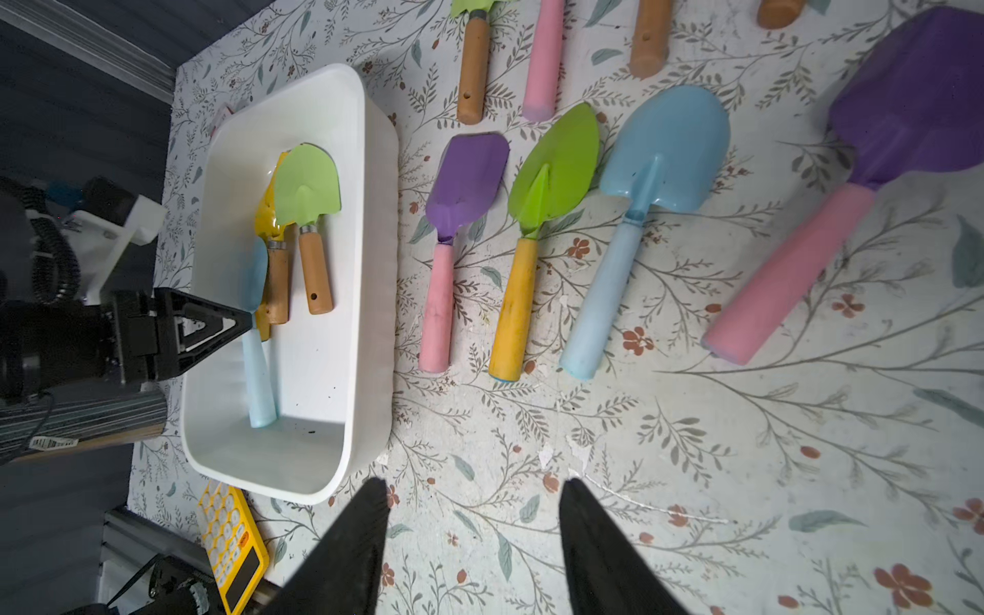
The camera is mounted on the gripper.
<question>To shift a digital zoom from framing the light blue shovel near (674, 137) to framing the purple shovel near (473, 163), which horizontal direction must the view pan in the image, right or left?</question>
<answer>left</answer>
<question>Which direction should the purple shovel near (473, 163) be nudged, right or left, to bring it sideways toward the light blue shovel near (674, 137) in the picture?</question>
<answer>right</answer>
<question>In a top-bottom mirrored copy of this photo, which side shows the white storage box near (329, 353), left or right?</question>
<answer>left</answer>
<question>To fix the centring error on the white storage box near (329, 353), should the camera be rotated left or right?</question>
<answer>left</answer>
